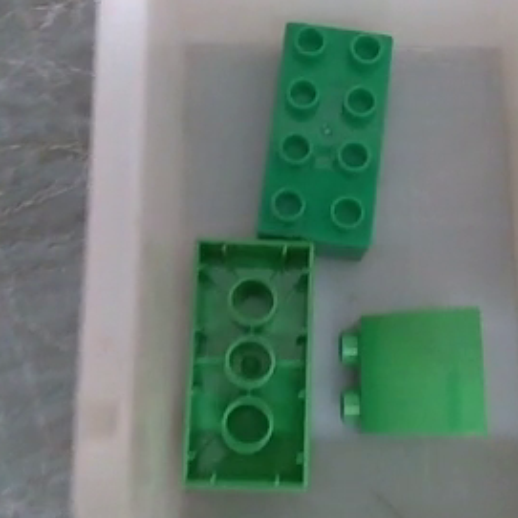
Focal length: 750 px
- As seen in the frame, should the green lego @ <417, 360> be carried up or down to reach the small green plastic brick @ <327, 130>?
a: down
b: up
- b
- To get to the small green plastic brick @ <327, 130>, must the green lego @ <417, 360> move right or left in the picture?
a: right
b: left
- b
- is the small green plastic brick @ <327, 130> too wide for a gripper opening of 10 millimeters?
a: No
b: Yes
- b
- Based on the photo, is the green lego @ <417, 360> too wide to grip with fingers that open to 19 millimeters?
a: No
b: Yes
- b
